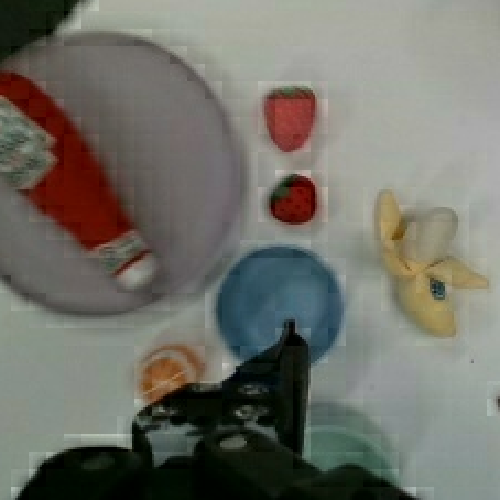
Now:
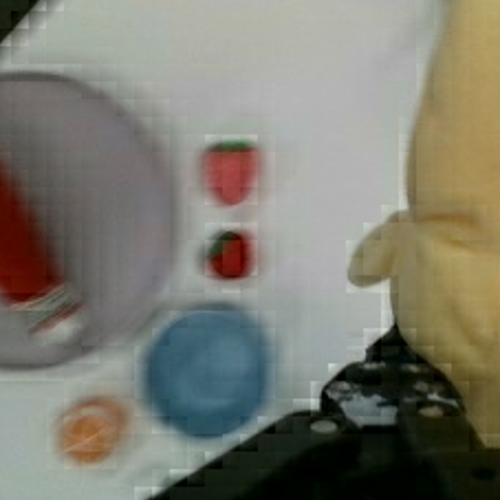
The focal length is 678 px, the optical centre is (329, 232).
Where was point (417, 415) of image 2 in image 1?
on the gripper
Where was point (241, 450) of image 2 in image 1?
on the gripper
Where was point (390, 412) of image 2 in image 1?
on the gripper
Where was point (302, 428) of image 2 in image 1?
on the gripper
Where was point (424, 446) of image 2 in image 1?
on the gripper
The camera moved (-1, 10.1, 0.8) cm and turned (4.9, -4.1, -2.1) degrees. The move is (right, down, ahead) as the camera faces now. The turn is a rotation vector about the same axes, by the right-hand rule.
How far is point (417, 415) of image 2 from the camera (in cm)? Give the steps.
Same point in image 1: it moves with the camera, so can't triangulate
Estimated depth: about 11.1 cm
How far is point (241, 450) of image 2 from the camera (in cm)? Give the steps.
Same point in image 1: it moves with the camera, so can't triangulate
Estimated depth: about 10.1 cm
